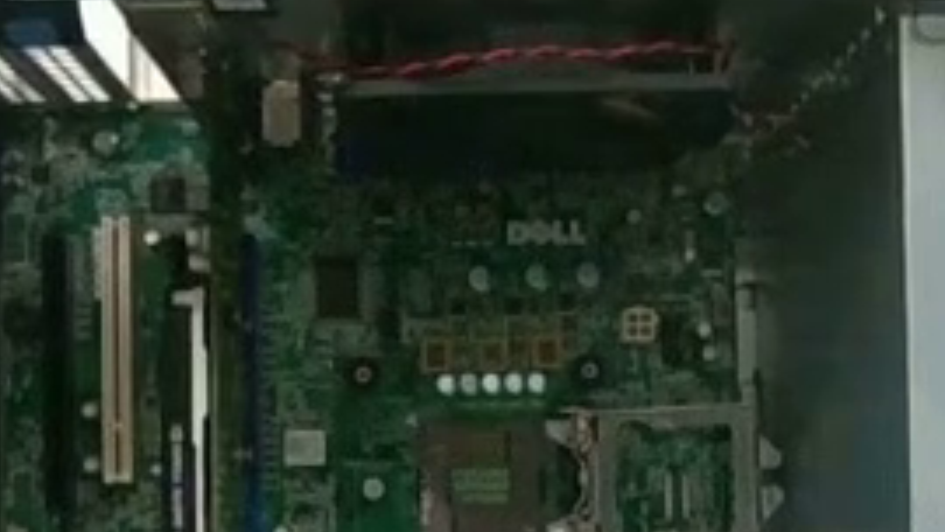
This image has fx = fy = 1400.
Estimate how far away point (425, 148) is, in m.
0.383
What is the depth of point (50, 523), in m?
0.455
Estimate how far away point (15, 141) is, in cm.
45.8
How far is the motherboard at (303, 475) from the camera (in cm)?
45.6
